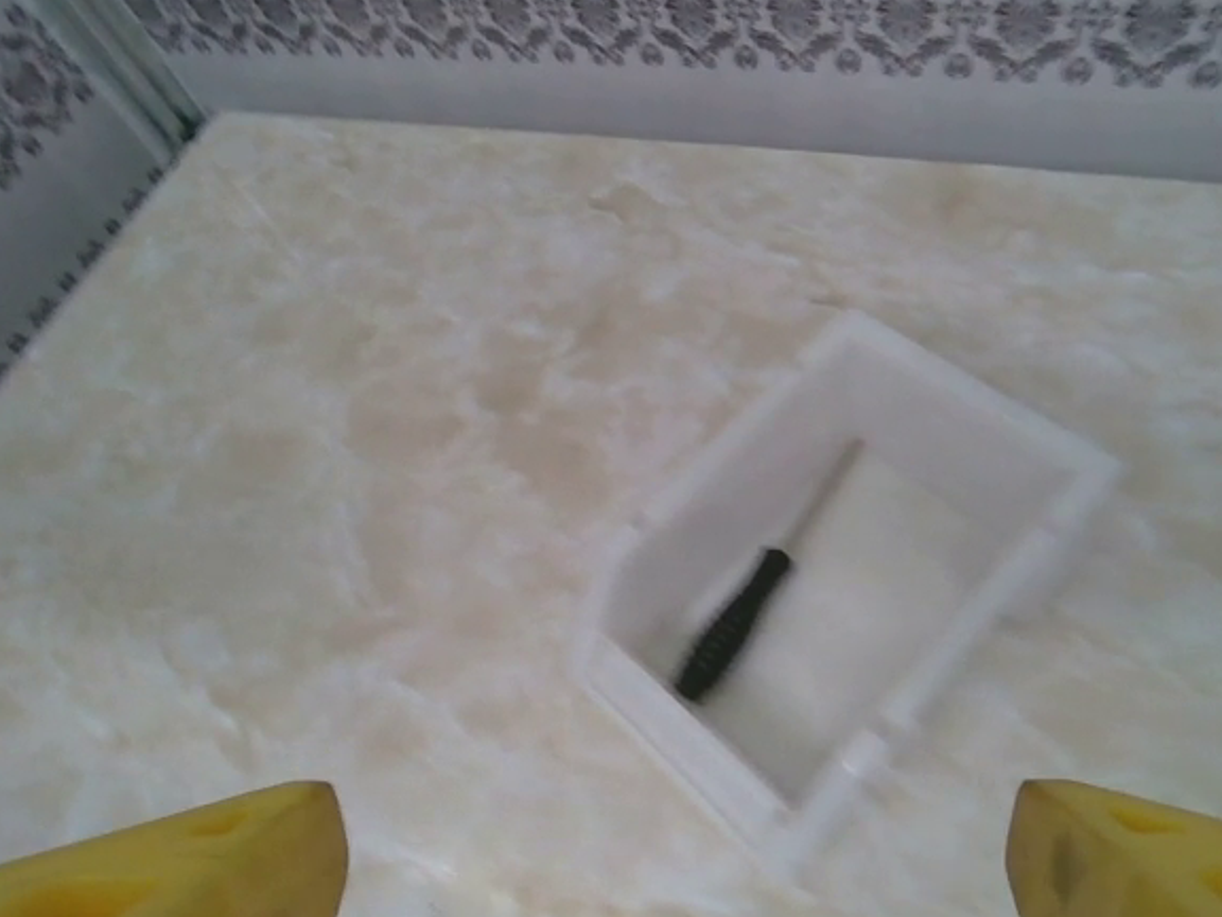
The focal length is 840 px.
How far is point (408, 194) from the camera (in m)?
0.55
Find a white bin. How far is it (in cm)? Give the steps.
Location: (959, 425)
Opposite edges: (662, 759), (987, 389)
Span in pixels = sqrt((987 - 662)^2 + (759 - 389)^2) = 492 px
Real span ≈ 18.3 cm
Depth = focal length * real span / span in pixels = 840 * 18.3 / 492 = 31.2 cm
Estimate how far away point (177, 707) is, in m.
0.40
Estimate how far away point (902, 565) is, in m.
0.36
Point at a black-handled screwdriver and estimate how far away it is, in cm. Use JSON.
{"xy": [730, 629], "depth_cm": 34.6}
